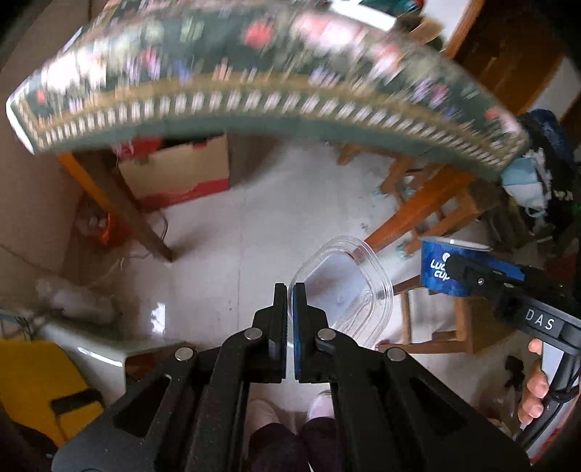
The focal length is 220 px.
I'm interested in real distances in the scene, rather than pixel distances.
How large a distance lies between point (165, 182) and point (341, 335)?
0.773 m

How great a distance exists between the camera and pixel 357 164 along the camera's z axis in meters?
1.065

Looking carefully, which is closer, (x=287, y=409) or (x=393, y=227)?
(x=393, y=227)

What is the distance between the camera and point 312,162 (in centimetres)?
101.4

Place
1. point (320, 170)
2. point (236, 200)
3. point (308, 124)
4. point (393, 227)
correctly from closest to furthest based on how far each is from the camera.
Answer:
point (308, 124), point (393, 227), point (236, 200), point (320, 170)

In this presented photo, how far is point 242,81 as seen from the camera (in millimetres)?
154

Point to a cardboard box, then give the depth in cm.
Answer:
(178, 174), 66.5 cm

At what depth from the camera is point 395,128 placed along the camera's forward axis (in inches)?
7.86

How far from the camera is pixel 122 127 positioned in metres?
0.170

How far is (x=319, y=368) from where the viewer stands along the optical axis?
68 mm

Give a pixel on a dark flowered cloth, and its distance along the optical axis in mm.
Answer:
(254, 91), 164 mm

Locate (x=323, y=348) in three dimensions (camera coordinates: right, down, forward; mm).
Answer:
(12, 43, 75)

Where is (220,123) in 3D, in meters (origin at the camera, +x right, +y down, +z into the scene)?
(-0.069, -0.109, 0.193)

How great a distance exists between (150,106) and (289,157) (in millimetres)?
885

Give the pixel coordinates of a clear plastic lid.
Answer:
(345, 291)

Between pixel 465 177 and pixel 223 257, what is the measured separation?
2.422ft

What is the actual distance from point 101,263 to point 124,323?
26.1 centimetres

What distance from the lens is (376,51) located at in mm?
124

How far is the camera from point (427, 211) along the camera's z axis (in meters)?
0.422

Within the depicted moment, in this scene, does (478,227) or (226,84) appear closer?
(226,84)
